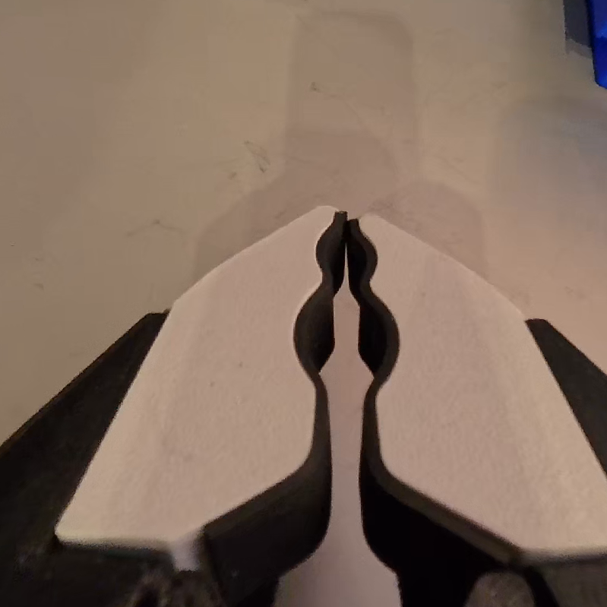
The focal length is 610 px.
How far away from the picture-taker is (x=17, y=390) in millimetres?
159

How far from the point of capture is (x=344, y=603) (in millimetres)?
155

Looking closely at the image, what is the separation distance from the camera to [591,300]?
0.211m

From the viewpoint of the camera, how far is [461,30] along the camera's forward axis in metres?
0.260

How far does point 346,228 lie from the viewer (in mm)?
127

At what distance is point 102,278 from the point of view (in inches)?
6.94

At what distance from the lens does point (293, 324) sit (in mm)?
95

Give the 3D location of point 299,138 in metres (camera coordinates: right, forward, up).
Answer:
(0.000, 0.213, 0.060)

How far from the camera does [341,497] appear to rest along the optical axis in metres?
0.165

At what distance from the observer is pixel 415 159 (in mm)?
222
